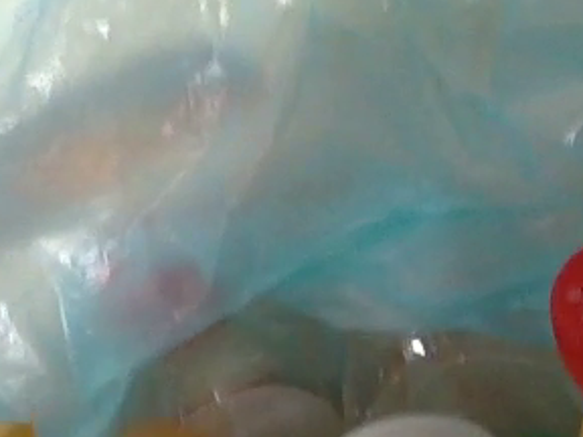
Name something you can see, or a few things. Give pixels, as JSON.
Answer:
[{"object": "blue-green bag", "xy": [310, 116]}]

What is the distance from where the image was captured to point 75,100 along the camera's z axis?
16.6 cm

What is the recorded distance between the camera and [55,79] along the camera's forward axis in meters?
0.163

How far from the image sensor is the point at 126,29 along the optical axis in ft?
0.522

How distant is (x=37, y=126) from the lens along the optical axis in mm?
168

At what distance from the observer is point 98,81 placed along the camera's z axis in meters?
0.164

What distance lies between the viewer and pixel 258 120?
0.172 meters
